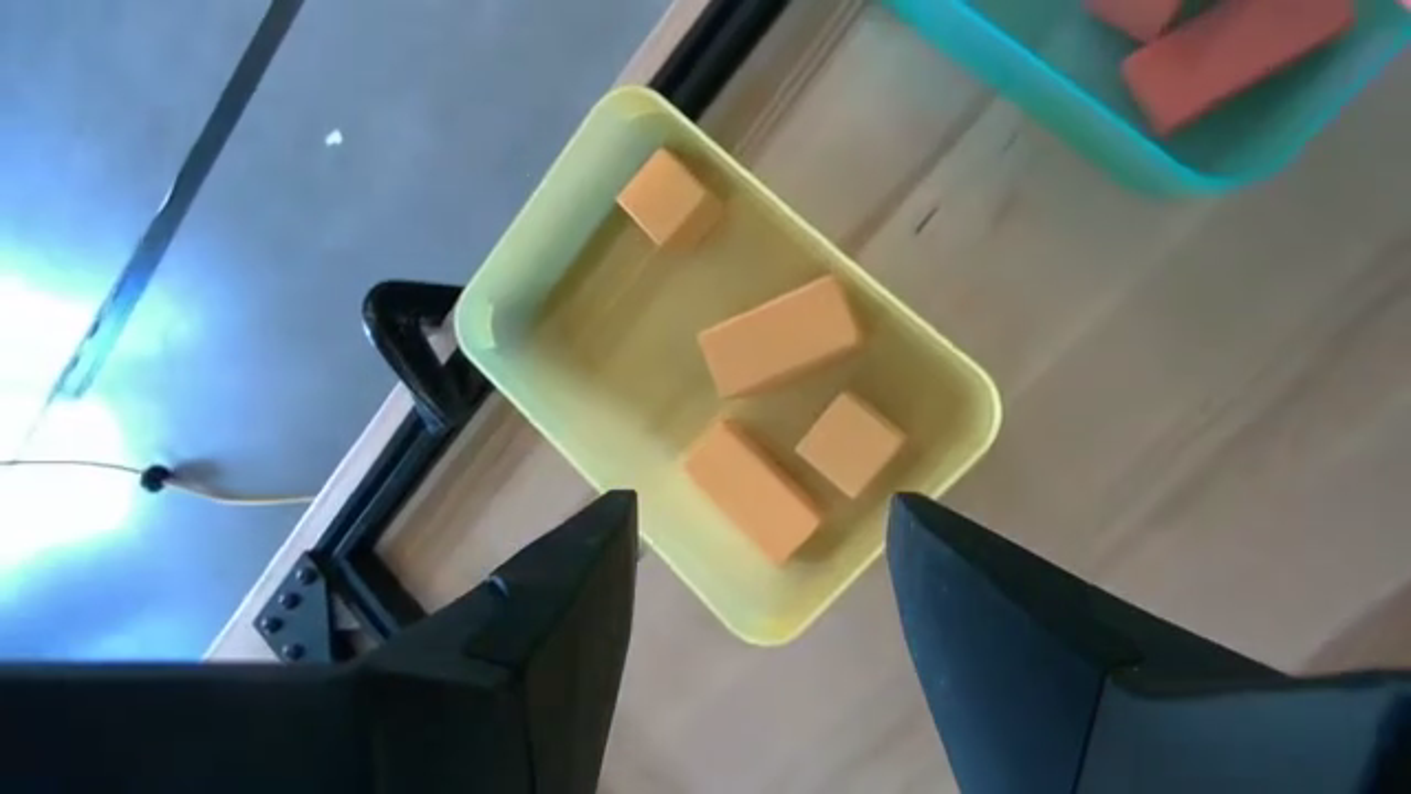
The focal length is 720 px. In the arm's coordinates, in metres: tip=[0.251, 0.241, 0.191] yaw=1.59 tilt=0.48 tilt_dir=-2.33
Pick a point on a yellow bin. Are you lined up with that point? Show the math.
Yellow bin: at (585, 309)
Going straight down, the gripper lands at: (894, 446)
Error right in the image ~ -0.147 m
Error up in the image ~ 0.060 m
Image right, in the arm's axes = (cos(yaw), sin(yaw)) = (cos(1.59), sin(1.59)) = (-0.019, 1.000)
Image up, in the arm's axes = (-sin(yaw), cos(yaw)) = (-1.000, -0.019)
Move = error right * image right + error up * image up = -0.147 * (-0.019, 1.000) + 0.060 * (-1.000, -0.019) = (-0.057, -0.148) m
Goal = tip + move = (0.251, 0.241) + (-0.057, -0.148) = (0.194, 0.093) m
Distance to move = sqrt((-0.057)**2 + (-0.148)**2) = 0.159 m
Lined up (within 0.02 m)? 0.159 >= 0.02, so no
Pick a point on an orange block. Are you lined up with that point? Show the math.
Orange block: at (761, 499)
Going straight down, the gripper lands at: (894, 446)
Error right in the image ~ -0.055 m
Error up in the image ~ -0.025 m
Image right, in the arm's axes = (cos(yaw), sin(yaw)) = (cos(1.59), sin(1.59)) = (-0.019, 1.000)
Image up, in the arm's axes = (-sin(yaw), cos(yaw)) = (-1.000, -0.019)
Move = error right * image right + error up * image up = -0.055 * (-0.019, 1.000) + (-0.025) * (-1.000, -0.019) = (0.026, -0.055) m
Goal = tip + move = (0.251, 0.241) + (0.026, -0.055) = (0.277, 0.186) m
Distance to move = sqrt(0.026**2 + (-0.055)**2) = 0.061 m
Lined up (within 0.02 m)? 0.061 >= 0.02, so no
